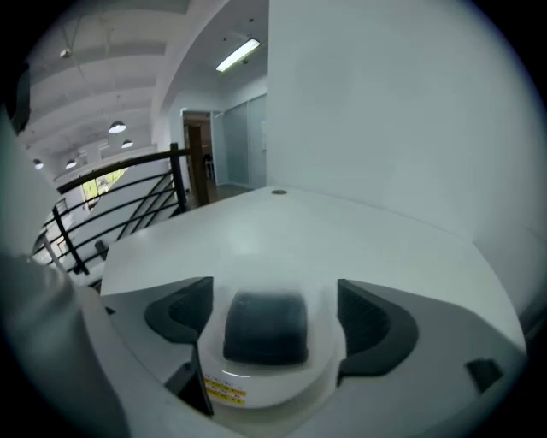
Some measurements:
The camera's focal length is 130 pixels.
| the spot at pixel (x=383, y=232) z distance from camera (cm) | 26.1 |
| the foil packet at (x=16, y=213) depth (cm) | Not found |
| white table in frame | Yes |
